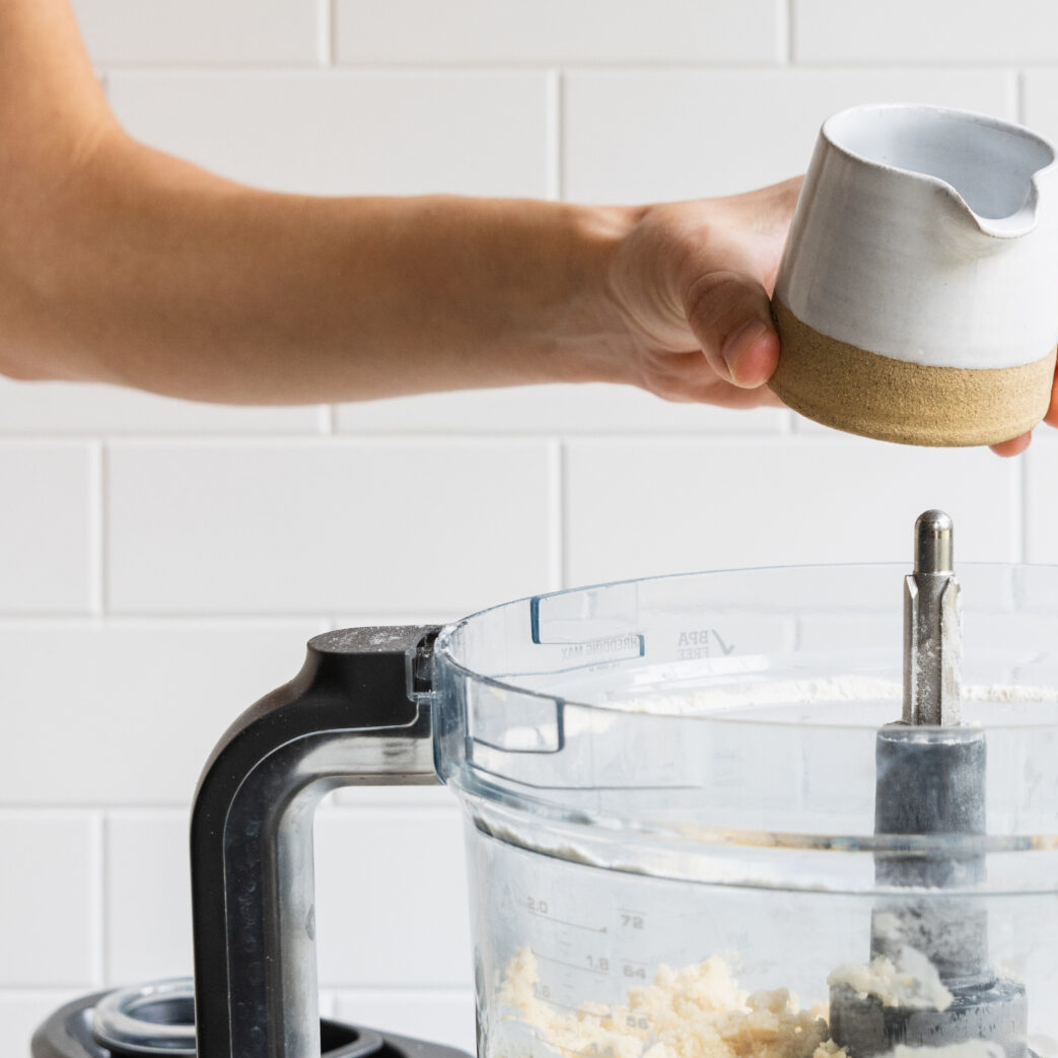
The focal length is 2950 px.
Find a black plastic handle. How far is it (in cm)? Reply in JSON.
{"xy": [281, 1013], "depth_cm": 73.4}
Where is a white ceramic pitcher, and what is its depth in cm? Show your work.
Position in the image: (923, 279)
Opposite edges: (906, 439), (940, 111)
Apparent size = √((940 − 906)² + (439 − 111)²) = 330 px
Real size ≈ 7.8 cm
Depth = focal length × real size / apparent size = 2950 × 7.8 / 330 = 69.7 cm
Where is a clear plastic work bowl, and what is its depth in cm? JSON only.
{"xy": [787, 879], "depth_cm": 65.4}
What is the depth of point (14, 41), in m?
1.017
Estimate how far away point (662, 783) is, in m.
0.661
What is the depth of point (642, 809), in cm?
66.2
